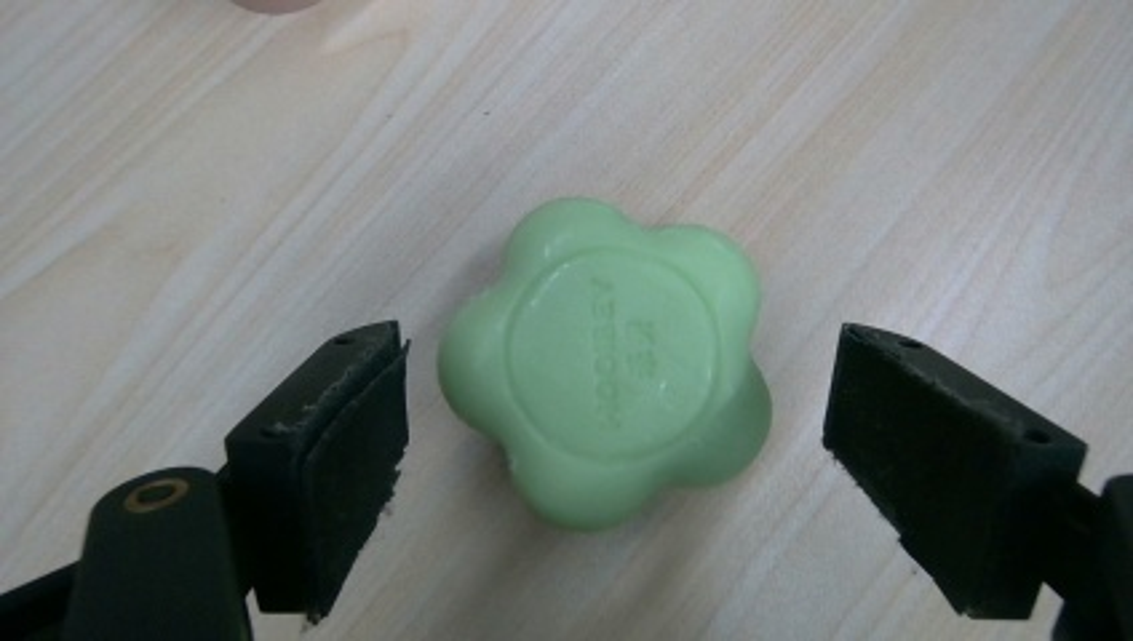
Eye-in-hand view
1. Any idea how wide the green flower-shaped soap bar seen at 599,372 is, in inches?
~2.3 inches
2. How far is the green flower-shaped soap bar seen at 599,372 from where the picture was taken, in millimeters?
~102 millimeters
